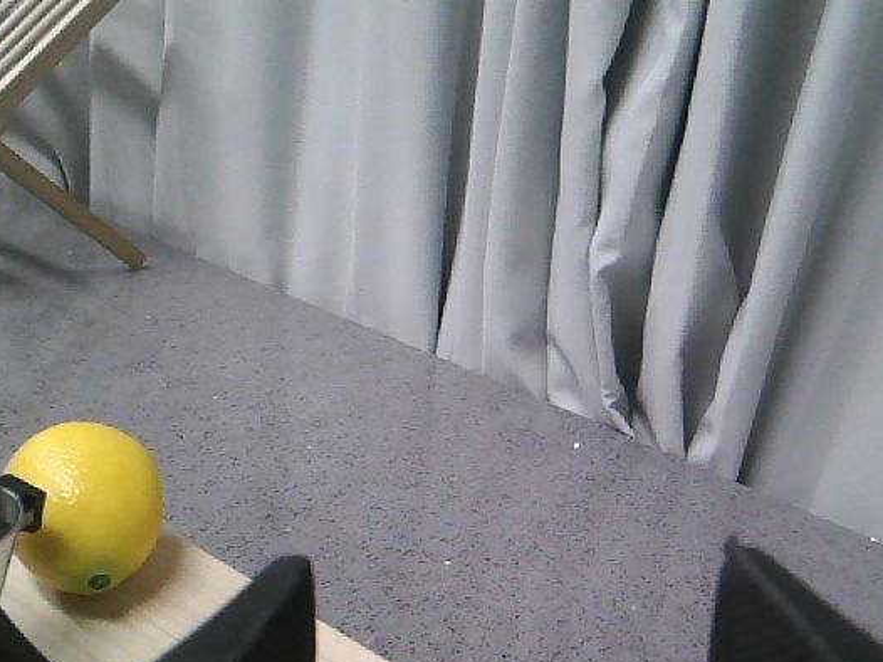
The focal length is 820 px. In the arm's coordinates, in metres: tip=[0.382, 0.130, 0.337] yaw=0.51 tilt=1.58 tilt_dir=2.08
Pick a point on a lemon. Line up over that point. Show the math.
Lemon: at (96, 471)
Where the gripper would land: below the image
Offset right in the image ≈ -0.169 m
Offset up in the image ≈ 0.226 m
Image right, in the arm's axes = (cos(yaw), sin(yaw)) = (cos(0.51), sin(0.51)) = (0.873, 0.488)
Image up, in the arm's axes = (-sin(yaw), cos(yaw)) = (-0.488, 0.873)
Move = offset right × image right + offset up × image up = -0.169 × (0.873, 0.488) + 0.226 × (-0.488, 0.873) = (-0.258, 0.115) m
New position = tip + move = (0.382, 0.130) + (-0.258, 0.115) = (0.124, 0.245) m
Length of the move = √((-0.258)² + 0.115²) = 0.282 m
Lined up before moving (within 0.02 m)? 0.282 ≥ 0.02, so no
